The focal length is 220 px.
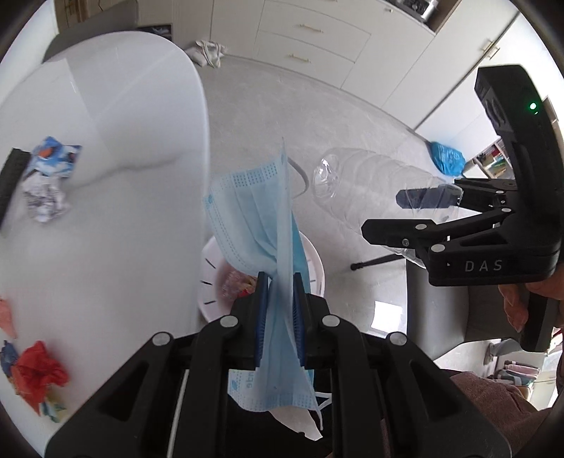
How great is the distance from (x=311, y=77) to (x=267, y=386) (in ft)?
6.215

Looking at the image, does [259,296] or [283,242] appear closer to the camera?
[259,296]

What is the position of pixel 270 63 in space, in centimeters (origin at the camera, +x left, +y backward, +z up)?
(6.8, -138.1, 135.2)

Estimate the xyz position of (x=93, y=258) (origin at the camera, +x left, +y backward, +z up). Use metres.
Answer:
(0.164, -0.139, -0.025)

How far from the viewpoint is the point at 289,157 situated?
1.142 meters

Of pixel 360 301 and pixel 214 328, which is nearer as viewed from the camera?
pixel 214 328

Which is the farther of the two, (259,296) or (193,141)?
(193,141)

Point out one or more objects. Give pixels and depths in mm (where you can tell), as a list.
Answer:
- blue bag [446,158]: 1393 mm
- light blue face mask [254,218]: 157 mm
- white slotted bin [317,267]: 430 mm
- crumpled blue wrapper [53,158]
- white table [105,175]: 164 mm

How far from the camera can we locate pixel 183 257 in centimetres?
16.2

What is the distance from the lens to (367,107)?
1506mm

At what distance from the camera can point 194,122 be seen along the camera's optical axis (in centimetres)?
20.7

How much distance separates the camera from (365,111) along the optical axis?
4.828ft

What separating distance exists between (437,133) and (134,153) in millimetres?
2113

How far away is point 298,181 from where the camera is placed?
1.101 metres

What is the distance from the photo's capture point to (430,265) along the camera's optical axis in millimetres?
85

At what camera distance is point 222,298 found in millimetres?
505

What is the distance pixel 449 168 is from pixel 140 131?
6.866 feet

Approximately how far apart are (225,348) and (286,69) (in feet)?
6.286
